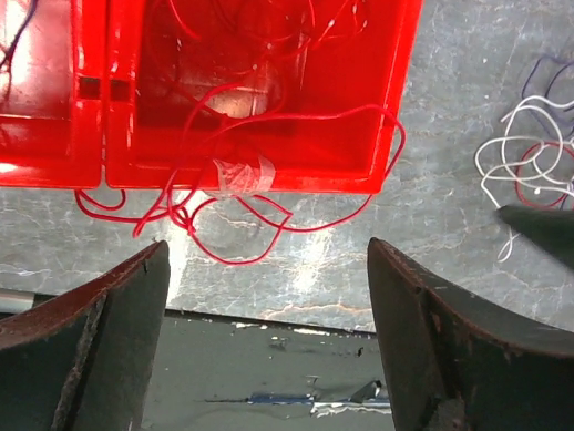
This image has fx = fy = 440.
- From this vantage point, how far off is the spot at pixel (x=159, y=184) in centimeters?
- about 15.7 cm
- How far does the spot at pixel (x=257, y=131) lie from the point of view of this shot in centimeters?
- about 23.8 cm
- Which of the spot at pixel (x=478, y=182) and the spot at pixel (x=276, y=276) is at the greater distance from the camera?
- the spot at pixel (x=478, y=182)
- Identify whichever of the spot at pixel (x=127, y=154) and the spot at pixel (x=482, y=321) lies farther from the camera.
- the spot at pixel (x=127, y=154)
